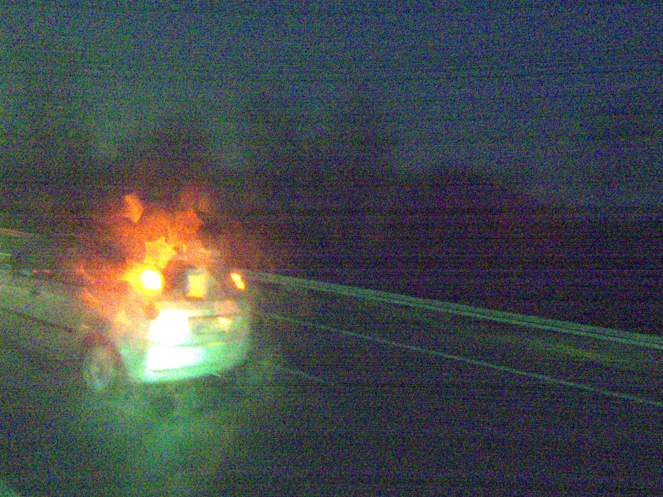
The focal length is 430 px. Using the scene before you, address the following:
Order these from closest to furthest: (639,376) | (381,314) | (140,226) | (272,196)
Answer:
(639,376) → (381,314) → (272,196) → (140,226)

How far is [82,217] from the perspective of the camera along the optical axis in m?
30.5

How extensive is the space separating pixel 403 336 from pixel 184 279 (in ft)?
22.2

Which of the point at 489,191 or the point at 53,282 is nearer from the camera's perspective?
the point at 53,282

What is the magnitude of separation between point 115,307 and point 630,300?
50.6ft

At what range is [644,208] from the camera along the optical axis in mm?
17208

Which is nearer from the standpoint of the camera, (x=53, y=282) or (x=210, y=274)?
(x=210, y=274)

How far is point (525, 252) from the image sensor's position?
21.1 metres

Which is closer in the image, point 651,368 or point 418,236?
point 651,368

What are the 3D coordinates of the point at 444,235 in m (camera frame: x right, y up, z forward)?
(4.77, 0.50, 18.73)

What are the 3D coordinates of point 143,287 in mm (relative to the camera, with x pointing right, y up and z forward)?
(-1725, -346, 3850)

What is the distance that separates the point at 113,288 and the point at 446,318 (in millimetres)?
11948

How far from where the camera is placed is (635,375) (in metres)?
9.54

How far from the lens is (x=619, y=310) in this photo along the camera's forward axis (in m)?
16.2

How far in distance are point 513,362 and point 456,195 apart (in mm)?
9980

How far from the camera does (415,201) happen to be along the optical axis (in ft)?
63.0

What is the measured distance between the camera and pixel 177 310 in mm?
3329

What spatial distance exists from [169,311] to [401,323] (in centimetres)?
1014

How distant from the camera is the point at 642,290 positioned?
1676cm

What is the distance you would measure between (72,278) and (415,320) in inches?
422

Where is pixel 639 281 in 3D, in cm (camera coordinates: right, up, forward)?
(1065, -111, 1578)

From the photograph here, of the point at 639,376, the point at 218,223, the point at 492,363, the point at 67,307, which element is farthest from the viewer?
the point at 218,223

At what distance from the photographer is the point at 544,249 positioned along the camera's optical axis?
1832 cm
